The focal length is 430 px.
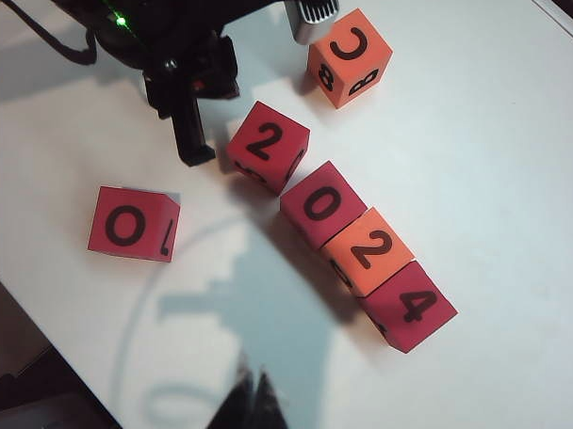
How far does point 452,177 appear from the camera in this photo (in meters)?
0.394

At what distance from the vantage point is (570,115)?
1.332 feet

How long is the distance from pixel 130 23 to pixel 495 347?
36.3 cm

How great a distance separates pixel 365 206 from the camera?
336 mm

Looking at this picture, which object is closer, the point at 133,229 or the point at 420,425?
the point at 133,229

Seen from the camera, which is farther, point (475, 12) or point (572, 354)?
point (475, 12)

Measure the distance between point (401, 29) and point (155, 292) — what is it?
0.339 meters

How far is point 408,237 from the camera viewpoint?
383 mm

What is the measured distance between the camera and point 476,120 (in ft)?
1.325

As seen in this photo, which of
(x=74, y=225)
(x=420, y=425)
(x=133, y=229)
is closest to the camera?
(x=133, y=229)

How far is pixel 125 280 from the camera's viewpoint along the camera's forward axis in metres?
0.373

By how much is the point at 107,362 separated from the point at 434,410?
0.903 feet

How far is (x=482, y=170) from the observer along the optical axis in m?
0.395

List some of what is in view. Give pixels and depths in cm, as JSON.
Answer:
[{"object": "counter", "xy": [478, 134], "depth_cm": 40.2}]

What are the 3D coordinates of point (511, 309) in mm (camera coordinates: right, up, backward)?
(196, -84, -372)

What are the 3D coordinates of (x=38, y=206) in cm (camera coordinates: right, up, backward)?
(-21.8, 0.7, -38.4)

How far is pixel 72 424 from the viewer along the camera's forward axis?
0.804 meters

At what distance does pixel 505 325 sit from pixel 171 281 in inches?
11.48
